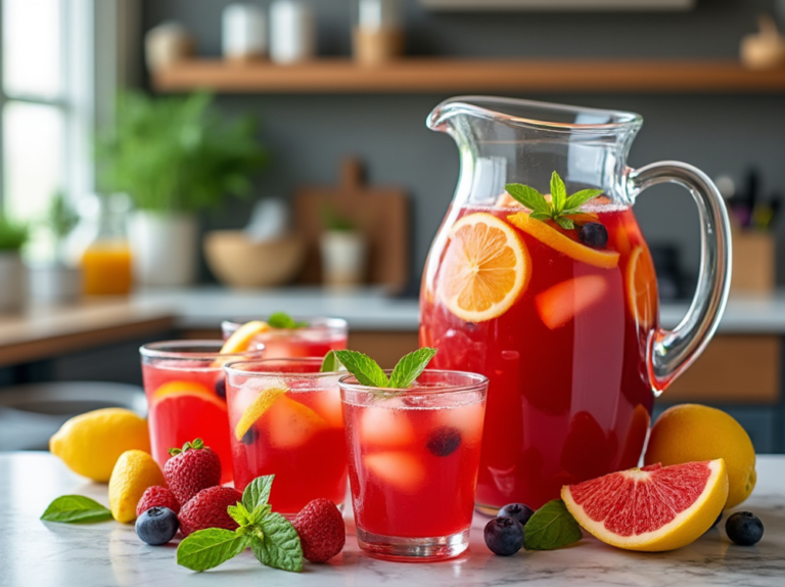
Q1. Depth to the grapefruit slice at <651, 503>, please.
A1. Approximately 89.1 cm.

Q2. Depth to the glass pitcher at <558, 289>, please.
A2. Approximately 94.8 cm.

Q3. Depth to the orange slice at <563, 241>, please.
A3. Approximately 94.6 cm.

Q4. Depth to the mint sprig at <248, 533>, please.
A4. Approximately 85.2 cm.

Q5. Depth to point <552, 420>, please.
A5. Approximately 94.6 cm.

Q6. Depth to point <482, 214>, please.
A6. Approximately 97.5 cm.

